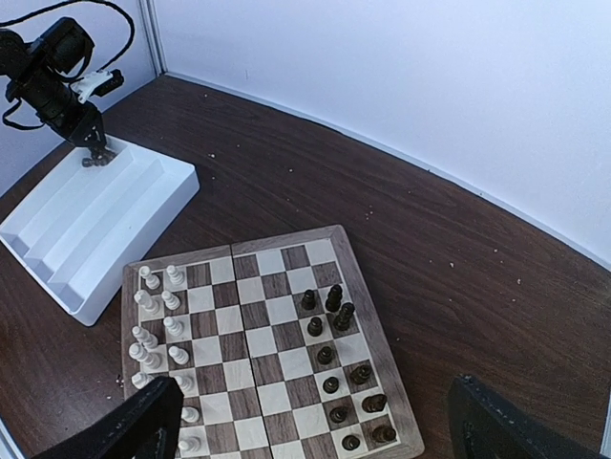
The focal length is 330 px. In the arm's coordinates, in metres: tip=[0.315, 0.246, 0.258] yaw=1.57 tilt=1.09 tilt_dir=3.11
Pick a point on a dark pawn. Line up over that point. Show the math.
Dark pawn: pixel (374, 404)
Where the gripper would land: (305, 433)
Offset right in the picture ≈ 0.061 m
Offset up in the picture ≈ 0.023 m
Picture right, in the arm's axes = (cos(yaw), sin(yaw)) = (cos(1.57), sin(1.57)) = (0.001, 1.000)
Picture up, in the arm's axes = (-sin(yaw), cos(yaw)) = (-1.000, 0.001)
Move = offset right * picture right + offset up * picture up = 0.061 * (0.001, 1.000) + 0.023 * (-1.000, 0.001) = (-0.023, 0.061) m
New position = tip + move = (0.315, 0.246) + (-0.023, 0.061) = (0.292, 0.307) m
Distance to move = sqrt((-0.023)^2 + 0.061^2) = 0.065 m
Lined up to begin with (within 0.02 m)? 0.065 >= 0.02, so no
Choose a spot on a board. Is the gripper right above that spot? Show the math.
Board: pixel (263, 405)
Where the gripper would land: (305, 433)
Offset right in the picture ≈ -0.040 m
Offset up in the picture ≈ 0.027 m
Picture right, in the arm's axes = (cos(yaw), sin(yaw)) = (cos(1.57), sin(1.57)) = (0.001, 1.000)
Picture up, in the arm's axes = (-sin(yaw), cos(yaw)) = (-1.000, 0.001)
Move = offset right * picture right + offset up * picture up = -0.040 * (0.001, 1.000) + 0.027 * (-1.000, 0.001) = (-0.027, -0.040) m
New position = tip + move = (0.315, 0.246) + (-0.027, -0.040) = (0.288, 0.206) m
Distance to move = sqrt((-0.027)^2 + (-0.040)^2) = 0.048 m
Lined up (within 0.02 m)? 0.048 >= 0.02, so no
